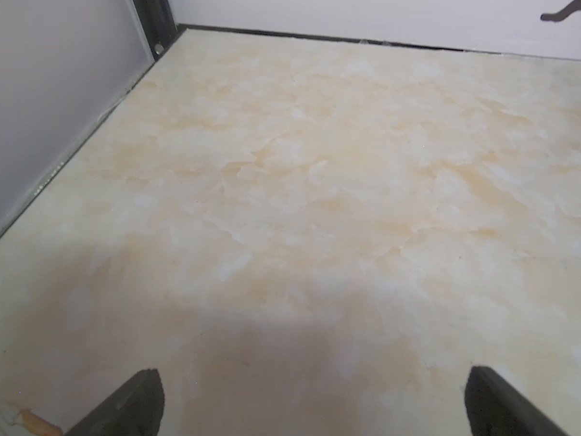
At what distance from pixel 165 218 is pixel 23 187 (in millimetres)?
154

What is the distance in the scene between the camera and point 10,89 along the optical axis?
10.76 inches

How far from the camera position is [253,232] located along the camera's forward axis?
0.700 feet

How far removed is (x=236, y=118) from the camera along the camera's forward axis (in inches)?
11.24

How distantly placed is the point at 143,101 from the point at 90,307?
0.192m

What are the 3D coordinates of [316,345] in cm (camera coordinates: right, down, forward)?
(1.4, 6.2, 17.0)

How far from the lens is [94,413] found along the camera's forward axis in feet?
0.252

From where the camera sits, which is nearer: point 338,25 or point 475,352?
point 475,352

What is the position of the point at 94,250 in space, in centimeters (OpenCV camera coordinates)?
(-12.2, 1.9, 21.1)

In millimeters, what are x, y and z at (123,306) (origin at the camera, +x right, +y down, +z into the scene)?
(-93, 46, 187)

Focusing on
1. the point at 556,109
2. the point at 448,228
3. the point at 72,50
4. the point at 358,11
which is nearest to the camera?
the point at 448,228

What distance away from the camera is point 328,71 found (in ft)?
1.074

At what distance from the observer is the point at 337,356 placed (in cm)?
16.6

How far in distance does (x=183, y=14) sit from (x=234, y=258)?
14.55 inches

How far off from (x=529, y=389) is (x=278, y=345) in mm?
124

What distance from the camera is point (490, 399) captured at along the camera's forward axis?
3.24 inches

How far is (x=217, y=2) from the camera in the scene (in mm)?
406

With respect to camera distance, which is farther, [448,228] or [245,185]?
[245,185]

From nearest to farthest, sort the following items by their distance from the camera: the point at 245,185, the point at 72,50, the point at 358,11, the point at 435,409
the point at 435,409, the point at 245,185, the point at 72,50, the point at 358,11

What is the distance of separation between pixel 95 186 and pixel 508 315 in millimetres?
280

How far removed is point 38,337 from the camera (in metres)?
0.179

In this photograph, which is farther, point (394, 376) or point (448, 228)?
point (448, 228)
